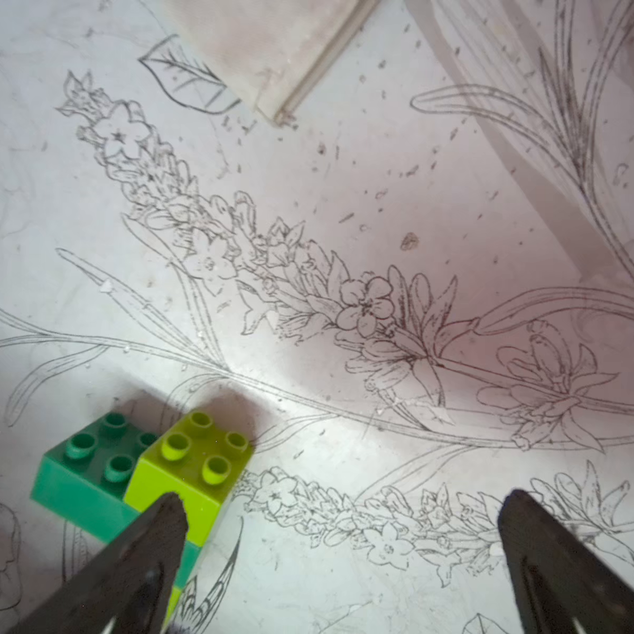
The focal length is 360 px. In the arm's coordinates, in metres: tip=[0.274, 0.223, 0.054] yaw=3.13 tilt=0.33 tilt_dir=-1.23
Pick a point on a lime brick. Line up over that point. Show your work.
Lime brick: pixel (193, 463)
Going straight down, the gripper lands at: (358, 428)
Offset right in the image ≈ -0.055 m
Offset up in the image ≈ -0.003 m
Image right, in the arm's axes = (cos(yaw), sin(yaw)) = (cos(3.13), sin(3.13)) = (-1.000, 0.012)
Image up, in the arm's axes = (-sin(yaw), cos(yaw)) = (-0.012, -1.000)
Move = offset right × image right + offset up × image up = -0.055 × (-1.000, 0.012) + (-0.003) × (-0.012, -1.000) = (0.055, 0.002) m
Target = tip + move = (0.274, 0.223) + (0.055, 0.002) = (0.329, 0.225) m
Distance to move = √(0.055² + 0.002²) = 0.055 m
Lined up already (within 0.02 m)? 0.055 ≥ 0.02, so no
